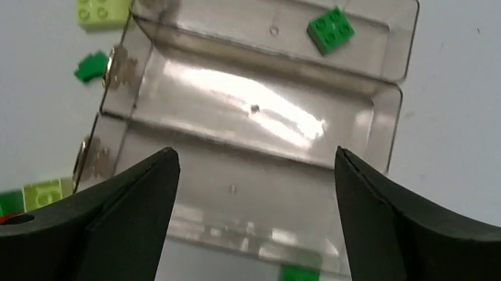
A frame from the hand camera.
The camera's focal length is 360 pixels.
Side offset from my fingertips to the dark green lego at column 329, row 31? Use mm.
59 mm right

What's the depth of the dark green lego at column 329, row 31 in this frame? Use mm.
334 mm

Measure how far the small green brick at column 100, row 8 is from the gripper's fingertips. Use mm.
253 mm

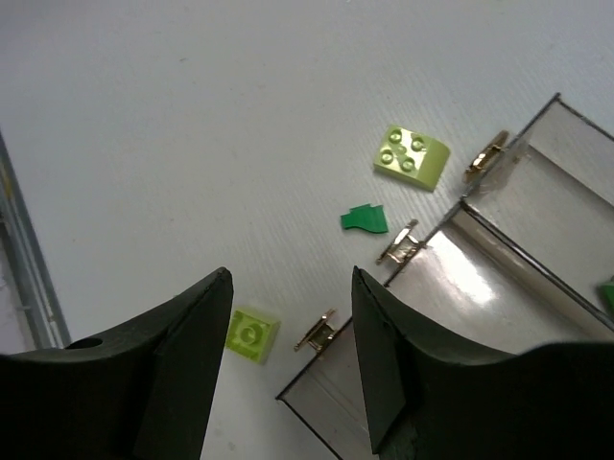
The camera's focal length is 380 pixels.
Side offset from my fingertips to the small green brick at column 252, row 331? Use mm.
35 mm left

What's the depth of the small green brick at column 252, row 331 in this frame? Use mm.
282 mm

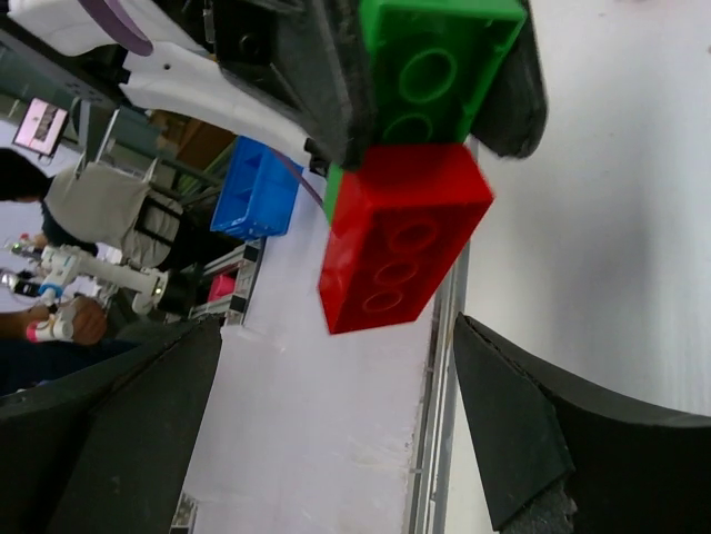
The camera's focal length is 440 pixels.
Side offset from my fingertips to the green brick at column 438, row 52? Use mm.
23 mm right

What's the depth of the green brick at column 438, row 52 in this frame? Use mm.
88 mm

